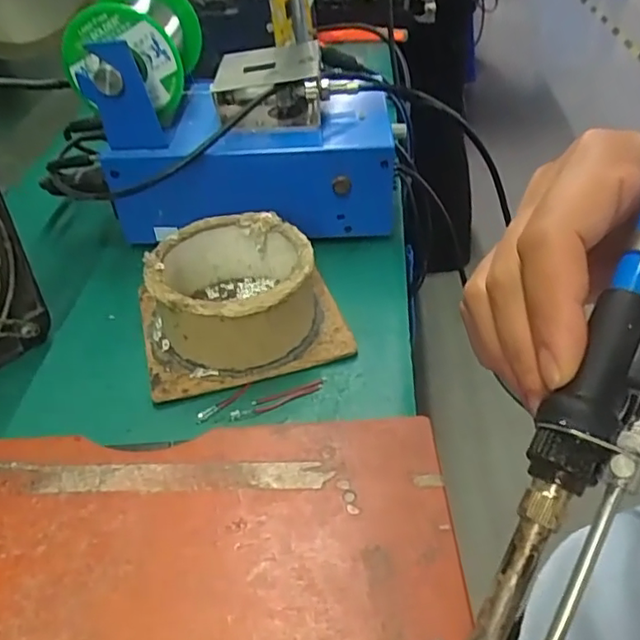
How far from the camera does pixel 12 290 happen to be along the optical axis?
1.009 feet

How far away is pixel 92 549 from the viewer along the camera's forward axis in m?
0.21

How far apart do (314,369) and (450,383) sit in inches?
36.71

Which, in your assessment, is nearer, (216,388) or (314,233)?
(216,388)

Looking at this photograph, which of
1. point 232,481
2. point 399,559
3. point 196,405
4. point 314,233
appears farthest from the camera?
point 314,233

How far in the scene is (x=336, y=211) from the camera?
38.1 cm

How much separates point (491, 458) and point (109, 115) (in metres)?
1.09

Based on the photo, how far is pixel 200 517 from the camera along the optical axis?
0.21 m

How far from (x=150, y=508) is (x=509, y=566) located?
126 mm

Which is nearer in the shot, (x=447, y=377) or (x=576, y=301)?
(x=576, y=301)

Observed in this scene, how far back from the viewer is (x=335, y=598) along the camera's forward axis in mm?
190

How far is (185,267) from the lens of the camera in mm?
345

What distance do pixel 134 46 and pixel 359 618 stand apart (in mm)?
318

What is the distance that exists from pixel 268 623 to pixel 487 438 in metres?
1.12

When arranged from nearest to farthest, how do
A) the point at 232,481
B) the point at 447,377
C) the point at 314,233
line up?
the point at 232,481, the point at 314,233, the point at 447,377

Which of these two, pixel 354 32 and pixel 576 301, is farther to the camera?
pixel 354 32

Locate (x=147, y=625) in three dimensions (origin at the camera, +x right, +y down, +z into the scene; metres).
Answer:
(-0.054, 0.096, 0.186)

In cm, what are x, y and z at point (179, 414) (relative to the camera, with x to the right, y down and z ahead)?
(-7.0, 4.7, 29.7)

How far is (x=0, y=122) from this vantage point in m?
0.49

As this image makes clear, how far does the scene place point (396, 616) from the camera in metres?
0.18

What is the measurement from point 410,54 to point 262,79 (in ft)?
1.52

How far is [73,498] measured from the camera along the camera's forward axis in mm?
222

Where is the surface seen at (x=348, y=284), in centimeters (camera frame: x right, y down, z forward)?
(1.8, -2.2, 37.0)
